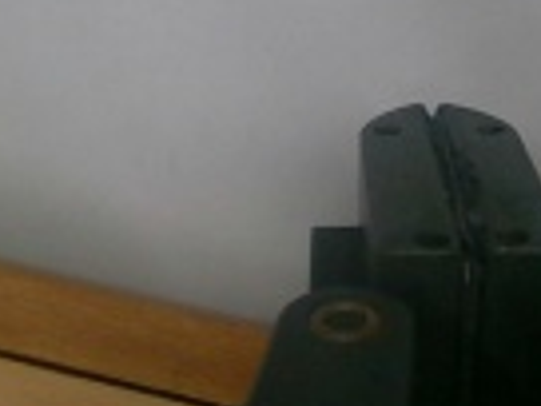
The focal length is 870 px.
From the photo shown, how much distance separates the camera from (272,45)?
118 mm

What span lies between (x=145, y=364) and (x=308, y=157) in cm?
3.9

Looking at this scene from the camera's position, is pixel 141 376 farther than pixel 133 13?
No

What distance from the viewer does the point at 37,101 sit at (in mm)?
121

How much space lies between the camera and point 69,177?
0.120m

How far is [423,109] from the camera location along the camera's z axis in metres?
0.117

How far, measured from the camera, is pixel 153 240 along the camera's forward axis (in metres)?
0.118

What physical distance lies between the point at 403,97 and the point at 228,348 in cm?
4.5

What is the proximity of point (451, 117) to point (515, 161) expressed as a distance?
2.6cm

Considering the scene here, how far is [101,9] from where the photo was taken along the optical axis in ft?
0.398

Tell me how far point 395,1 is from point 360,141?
2.0 cm

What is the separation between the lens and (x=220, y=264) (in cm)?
11.6

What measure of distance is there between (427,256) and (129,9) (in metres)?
0.063

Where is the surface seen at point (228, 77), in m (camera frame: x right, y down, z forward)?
(-0.006, -0.017, 0.118)

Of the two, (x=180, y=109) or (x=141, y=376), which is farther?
(x=180, y=109)

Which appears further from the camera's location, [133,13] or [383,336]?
[133,13]

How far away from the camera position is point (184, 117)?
119 millimetres

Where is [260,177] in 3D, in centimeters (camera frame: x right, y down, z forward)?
(-0.1, -0.4, 11.7)

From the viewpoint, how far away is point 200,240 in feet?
0.383

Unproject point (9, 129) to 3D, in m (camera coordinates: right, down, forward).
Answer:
(-0.035, -0.010, 0.121)
